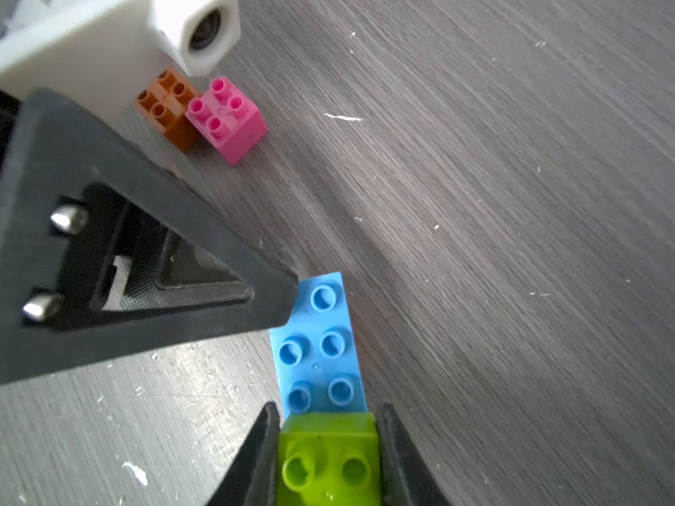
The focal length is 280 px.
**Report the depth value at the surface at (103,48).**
0.087 meters

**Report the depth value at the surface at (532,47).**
0.168 meters

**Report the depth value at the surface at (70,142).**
0.069 meters

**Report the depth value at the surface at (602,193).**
0.147 meters

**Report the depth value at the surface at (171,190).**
0.081 meters

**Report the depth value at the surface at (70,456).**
0.150 meters

